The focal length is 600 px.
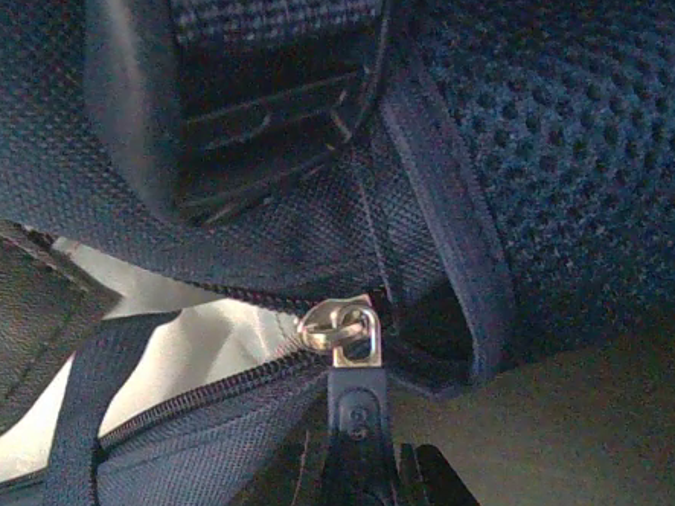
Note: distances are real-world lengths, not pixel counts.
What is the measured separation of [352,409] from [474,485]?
0.115 m

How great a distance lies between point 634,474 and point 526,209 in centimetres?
12.1

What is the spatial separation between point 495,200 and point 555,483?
4.90 inches

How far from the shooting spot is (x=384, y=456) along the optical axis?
90mm

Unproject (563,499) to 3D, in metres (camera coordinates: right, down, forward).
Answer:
(0.069, 0.075, 0.178)

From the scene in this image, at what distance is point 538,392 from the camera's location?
7.43 inches

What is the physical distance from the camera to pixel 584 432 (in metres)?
0.180

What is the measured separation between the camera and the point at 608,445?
6.96 inches

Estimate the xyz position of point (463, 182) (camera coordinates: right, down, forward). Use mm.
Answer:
(19, -11, 91)

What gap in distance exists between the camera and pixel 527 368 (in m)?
0.192

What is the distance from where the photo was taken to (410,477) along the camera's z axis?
3.08 inches

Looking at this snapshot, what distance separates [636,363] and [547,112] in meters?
0.121

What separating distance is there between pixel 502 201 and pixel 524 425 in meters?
0.119

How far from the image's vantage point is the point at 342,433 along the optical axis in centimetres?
9.2

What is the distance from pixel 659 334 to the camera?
17.9 cm

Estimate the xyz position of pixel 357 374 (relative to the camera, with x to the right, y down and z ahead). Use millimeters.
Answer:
(3, 19, 96)

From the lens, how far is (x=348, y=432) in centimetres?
9.2
